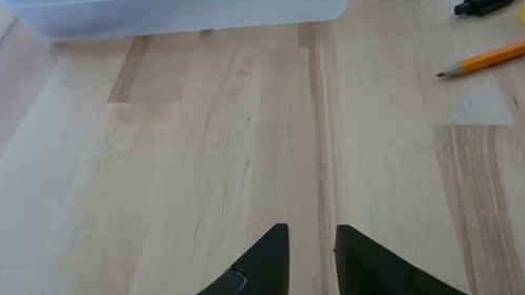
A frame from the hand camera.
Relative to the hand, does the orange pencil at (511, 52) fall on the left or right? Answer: right
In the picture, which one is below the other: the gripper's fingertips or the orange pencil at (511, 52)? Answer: the gripper's fingertips
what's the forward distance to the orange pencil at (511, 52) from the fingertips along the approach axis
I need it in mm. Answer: approx. 116 millimetres
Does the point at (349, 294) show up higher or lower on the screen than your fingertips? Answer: lower
